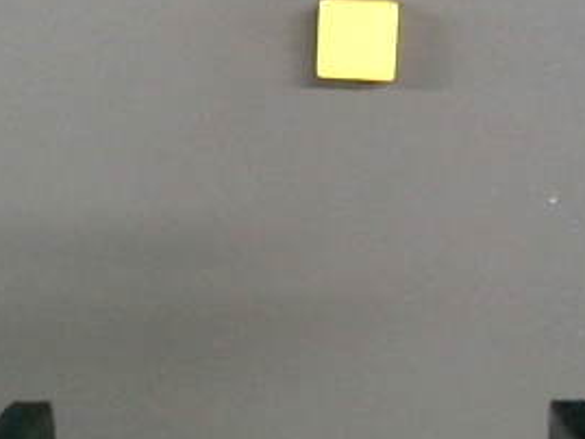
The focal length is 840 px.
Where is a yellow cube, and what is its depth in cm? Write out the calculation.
Position in the image: (357, 27)
Endpoints: (319, 38), (397, 41)
Size in pixels = √((397 − 319)² + (41 − 38)²) = 78 px
Physical size ≈ 5.0 cm
Distance = focal length × physical size / size in pixels = 840 × 5.0 / 78 = 53.8 cm
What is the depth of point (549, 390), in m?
0.630
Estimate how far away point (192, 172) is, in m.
0.613
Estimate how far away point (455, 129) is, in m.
0.599
